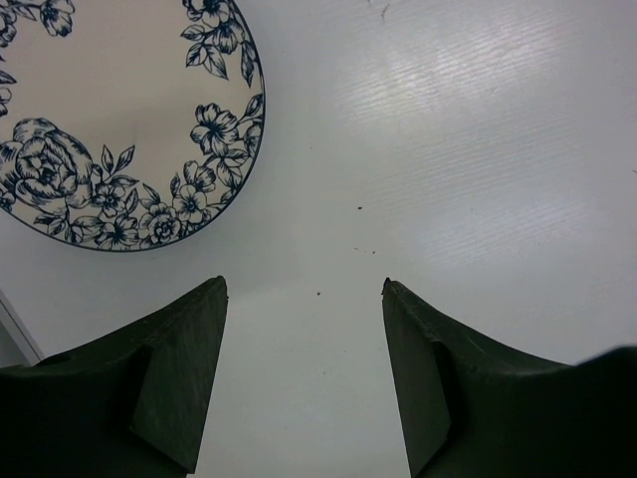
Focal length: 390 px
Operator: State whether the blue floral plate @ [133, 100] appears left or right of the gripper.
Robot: Left.
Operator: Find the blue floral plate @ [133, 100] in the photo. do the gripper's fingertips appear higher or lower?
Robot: Lower.
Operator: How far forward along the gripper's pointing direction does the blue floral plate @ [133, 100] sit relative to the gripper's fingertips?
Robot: About 6.7 in.
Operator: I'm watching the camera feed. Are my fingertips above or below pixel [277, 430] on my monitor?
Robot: Above.
